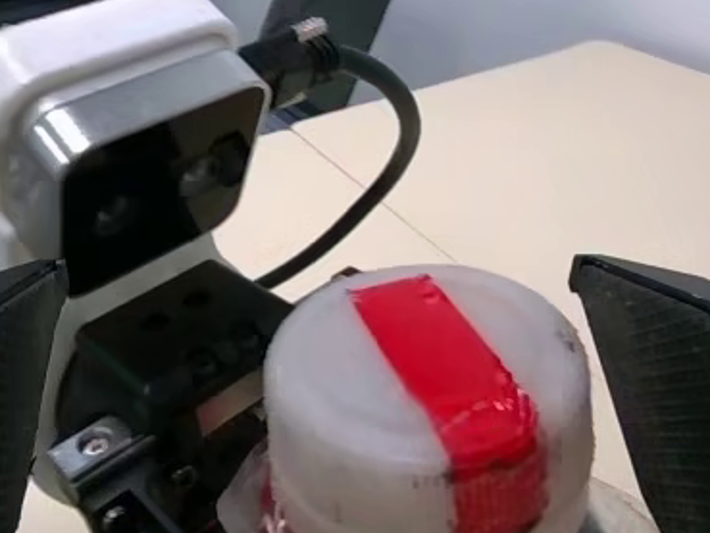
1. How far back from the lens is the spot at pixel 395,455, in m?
0.080m
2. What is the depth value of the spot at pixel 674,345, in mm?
86mm
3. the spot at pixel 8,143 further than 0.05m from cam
yep
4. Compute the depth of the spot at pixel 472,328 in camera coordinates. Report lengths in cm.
9.2cm
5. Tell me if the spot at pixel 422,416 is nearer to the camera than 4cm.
nope
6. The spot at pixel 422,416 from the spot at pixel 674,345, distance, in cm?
2.8cm
